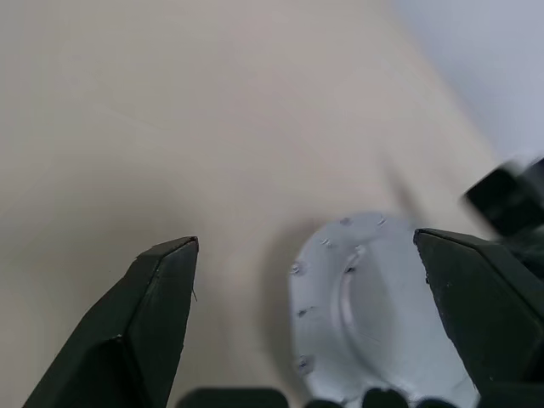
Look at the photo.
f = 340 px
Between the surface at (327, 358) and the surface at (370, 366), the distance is 19 millimeters.
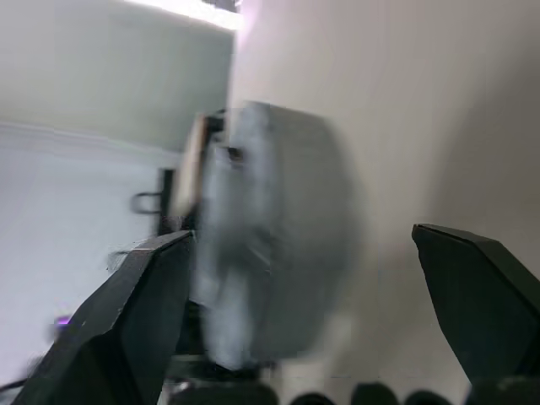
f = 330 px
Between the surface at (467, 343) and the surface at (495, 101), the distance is 103 millimeters.
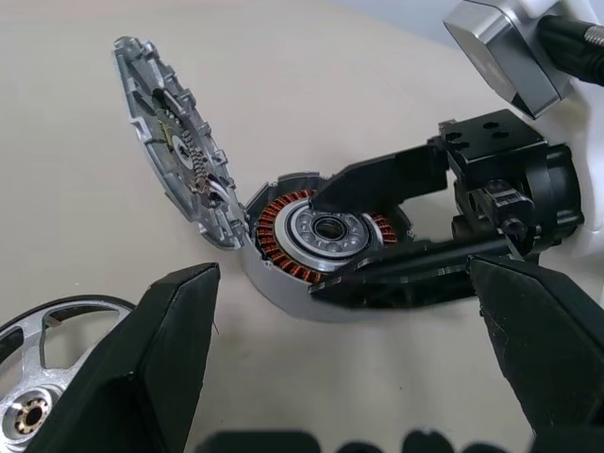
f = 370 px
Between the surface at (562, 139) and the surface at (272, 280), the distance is 123 millimeters.
